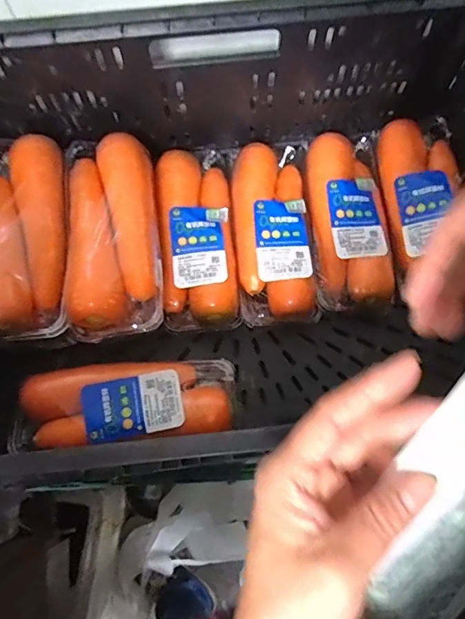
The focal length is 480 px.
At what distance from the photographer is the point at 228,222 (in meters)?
0.574

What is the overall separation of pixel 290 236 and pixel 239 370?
0.546 ft

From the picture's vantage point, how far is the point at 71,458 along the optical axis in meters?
0.311

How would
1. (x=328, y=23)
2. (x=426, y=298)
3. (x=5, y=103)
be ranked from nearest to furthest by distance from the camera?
1. (x=426, y=298)
2. (x=328, y=23)
3. (x=5, y=103)

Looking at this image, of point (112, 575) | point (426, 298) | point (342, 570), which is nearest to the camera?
point (342, 570)

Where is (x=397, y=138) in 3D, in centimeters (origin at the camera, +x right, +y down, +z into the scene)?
(19.7, -20.5, 58.1)

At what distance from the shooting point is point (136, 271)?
0.495 m

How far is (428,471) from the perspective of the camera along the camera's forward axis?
0.218 m

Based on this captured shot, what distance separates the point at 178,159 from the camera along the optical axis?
23.12 inches

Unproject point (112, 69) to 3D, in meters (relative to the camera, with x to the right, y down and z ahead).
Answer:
(-0.122, -0.246, 0.495)

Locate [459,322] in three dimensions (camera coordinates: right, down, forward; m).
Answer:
(0.139, 0.008, 0.296)

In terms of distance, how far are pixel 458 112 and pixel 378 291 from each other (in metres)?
0.248

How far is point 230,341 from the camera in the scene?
572 mm

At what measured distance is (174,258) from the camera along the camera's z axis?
0.554m

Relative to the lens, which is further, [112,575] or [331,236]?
[112,575]

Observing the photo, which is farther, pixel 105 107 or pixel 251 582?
pixel 105 107

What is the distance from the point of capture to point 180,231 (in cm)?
56.4

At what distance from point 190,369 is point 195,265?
11.7 cm

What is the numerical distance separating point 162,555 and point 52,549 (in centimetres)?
40.3

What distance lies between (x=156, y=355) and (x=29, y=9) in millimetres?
381

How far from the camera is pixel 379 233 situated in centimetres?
56.8

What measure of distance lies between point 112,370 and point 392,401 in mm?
363

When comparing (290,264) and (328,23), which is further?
(290,264)
